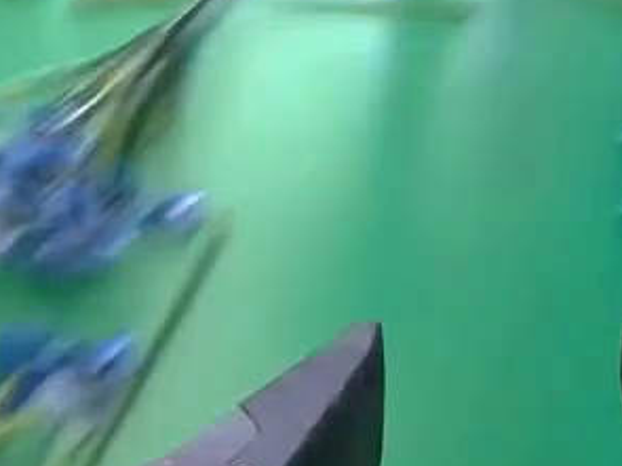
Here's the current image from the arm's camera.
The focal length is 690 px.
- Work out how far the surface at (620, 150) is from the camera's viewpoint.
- 42.7 cm
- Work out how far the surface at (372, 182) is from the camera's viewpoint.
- 38.9 cm
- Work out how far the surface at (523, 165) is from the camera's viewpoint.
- 41.0 cm
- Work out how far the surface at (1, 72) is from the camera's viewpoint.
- 41.7 cm
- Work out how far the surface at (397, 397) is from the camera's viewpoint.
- 30.5 cm
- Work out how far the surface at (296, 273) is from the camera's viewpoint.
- 34.5 cm
